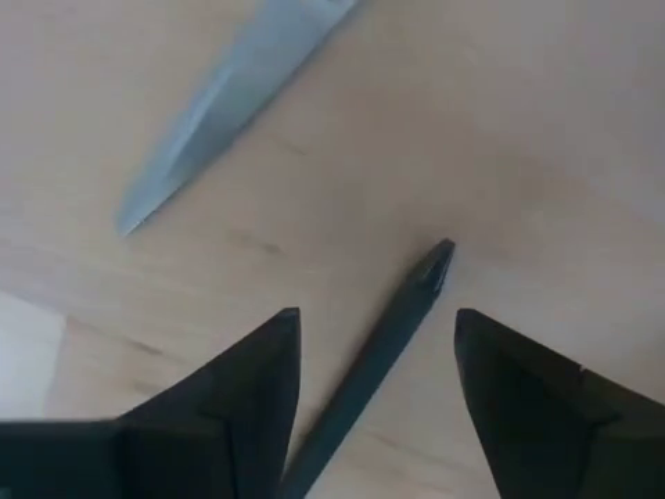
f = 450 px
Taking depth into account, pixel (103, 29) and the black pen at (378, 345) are 103 mm apart.
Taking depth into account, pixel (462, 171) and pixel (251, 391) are 71 mm apart.
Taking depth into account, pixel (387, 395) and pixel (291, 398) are 58 mm apart.
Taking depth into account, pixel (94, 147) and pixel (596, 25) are 120 mm apart.
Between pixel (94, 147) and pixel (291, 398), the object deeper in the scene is pixel (94, 147).
